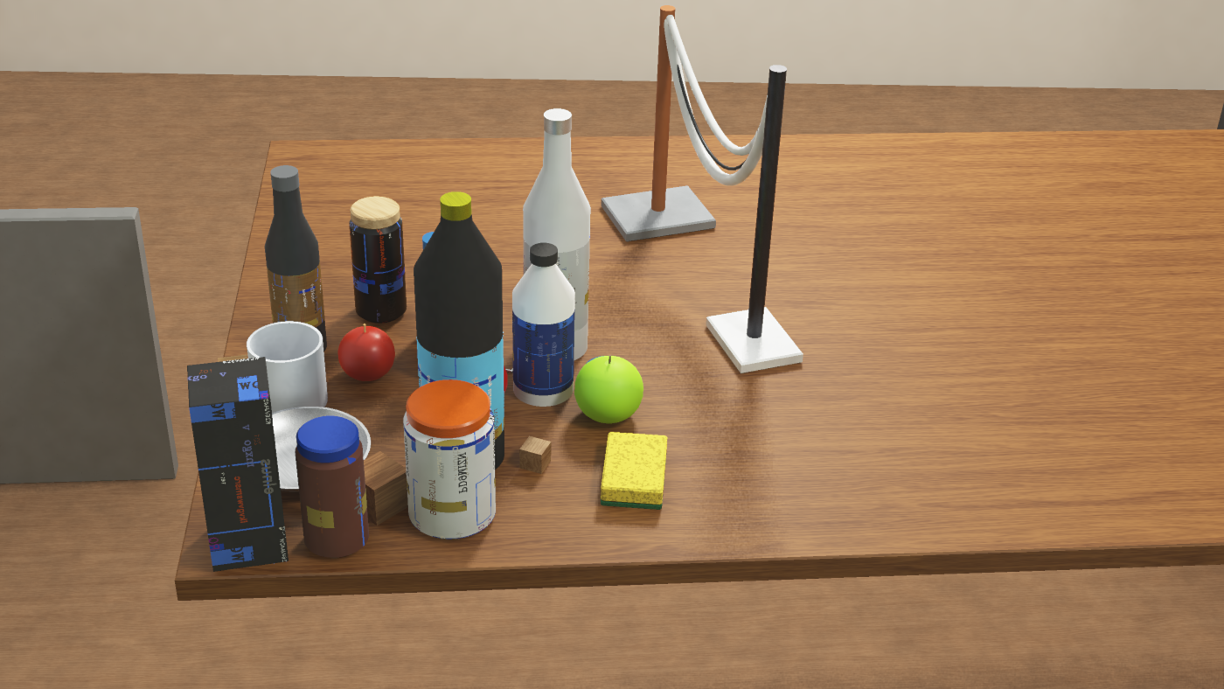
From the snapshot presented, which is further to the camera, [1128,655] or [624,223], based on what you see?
[1128,655]

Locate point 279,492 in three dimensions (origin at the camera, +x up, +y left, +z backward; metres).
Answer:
(-0.141, 0.317, -1.520)

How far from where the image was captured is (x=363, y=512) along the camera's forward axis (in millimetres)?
1563

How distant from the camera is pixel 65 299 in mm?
2844

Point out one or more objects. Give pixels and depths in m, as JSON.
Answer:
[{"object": "bottle", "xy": [543, 331], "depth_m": 1.741}]

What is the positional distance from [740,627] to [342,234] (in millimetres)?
1098

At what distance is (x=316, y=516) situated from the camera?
1.540 meters

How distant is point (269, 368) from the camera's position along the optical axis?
1.721 meters

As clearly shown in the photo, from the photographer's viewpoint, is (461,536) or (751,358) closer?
(461,536)

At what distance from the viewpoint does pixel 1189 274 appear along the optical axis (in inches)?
81.80

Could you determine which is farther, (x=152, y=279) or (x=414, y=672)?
(x=152, y=279)

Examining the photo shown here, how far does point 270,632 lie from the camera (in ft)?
9.005

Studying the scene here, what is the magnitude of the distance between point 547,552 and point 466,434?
0.153 meters

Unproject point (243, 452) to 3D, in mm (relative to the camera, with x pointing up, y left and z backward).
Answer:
(-100, 343, -1485)

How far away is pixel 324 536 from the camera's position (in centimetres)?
155.2

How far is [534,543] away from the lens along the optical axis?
1601 mm

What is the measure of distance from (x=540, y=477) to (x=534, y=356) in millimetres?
147

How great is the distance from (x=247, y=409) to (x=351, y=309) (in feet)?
1.655
